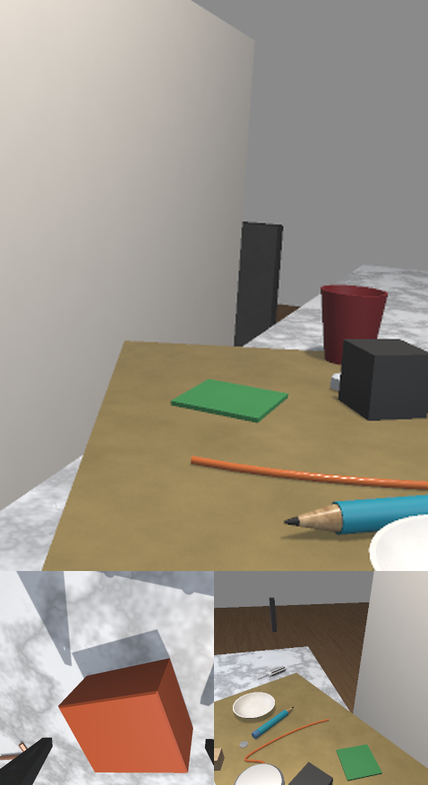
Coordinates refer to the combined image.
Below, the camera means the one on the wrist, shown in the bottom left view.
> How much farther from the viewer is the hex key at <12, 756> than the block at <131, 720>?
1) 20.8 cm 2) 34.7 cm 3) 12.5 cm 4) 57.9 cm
3) 12.5 cm
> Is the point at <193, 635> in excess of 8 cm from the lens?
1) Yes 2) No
1) Yes
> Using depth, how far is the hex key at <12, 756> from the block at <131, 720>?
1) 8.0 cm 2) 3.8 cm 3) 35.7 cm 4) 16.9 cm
4) 16.9 cm
